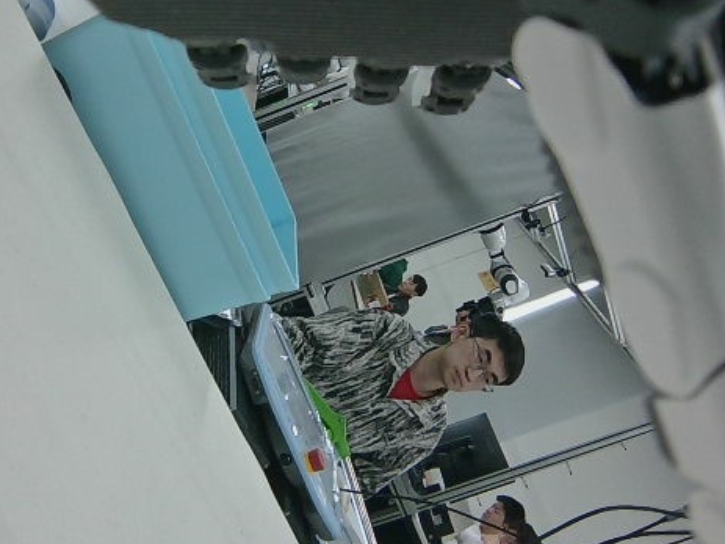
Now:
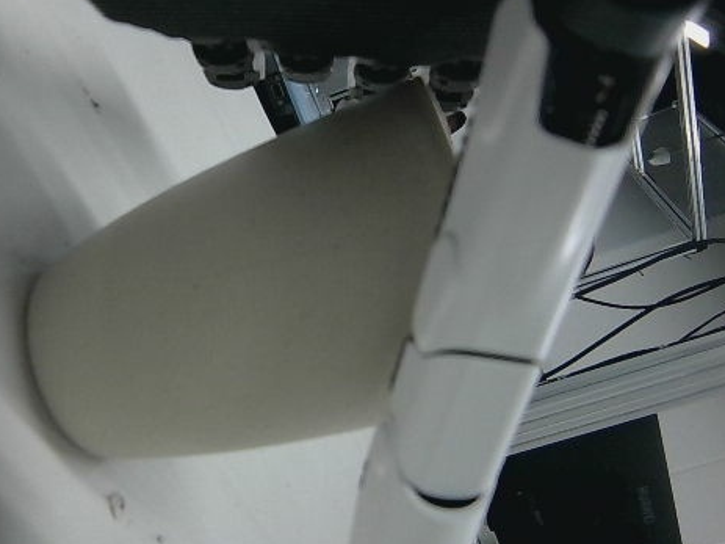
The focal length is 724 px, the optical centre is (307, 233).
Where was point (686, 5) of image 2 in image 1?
on the gripper
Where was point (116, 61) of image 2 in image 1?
[131, 516]
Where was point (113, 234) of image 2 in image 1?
out of view
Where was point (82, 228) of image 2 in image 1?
out of view
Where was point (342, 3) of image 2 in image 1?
on the gripper
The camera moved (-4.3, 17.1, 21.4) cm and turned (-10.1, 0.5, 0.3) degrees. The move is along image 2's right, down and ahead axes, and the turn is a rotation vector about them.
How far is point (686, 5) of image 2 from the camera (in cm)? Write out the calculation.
Same point in image 1: it moves with the camera, so can't triangulate
Depth ≈ 6.7 cm
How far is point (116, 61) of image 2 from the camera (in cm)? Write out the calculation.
Same point in image 1: (131, 516)
Lens distortion: small
Corrected for the turn = (131, 516) rotated by (10.1, -0.5, -0.3) degrees = (134, 378)
Disparity in y = 378 − 61 = 317 px
Pixels from centre = 378 − 233 = 145 px
Depth = (focal length × move down − pixels from centre × move ahead) ÷ disparity = (724 × 17.1 − 145 × 21.4) ÷ 317 = (12380.4 − 3103) ÷ 317 = 9277.4 ÷ 317 = 29.3 cm
